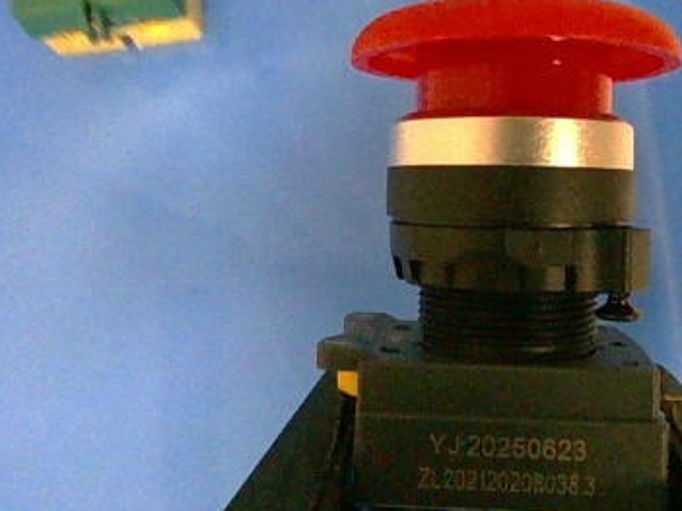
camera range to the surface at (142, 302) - 21.7 cm.
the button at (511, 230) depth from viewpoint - 7.7 cm.
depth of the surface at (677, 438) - 8.1 cm.
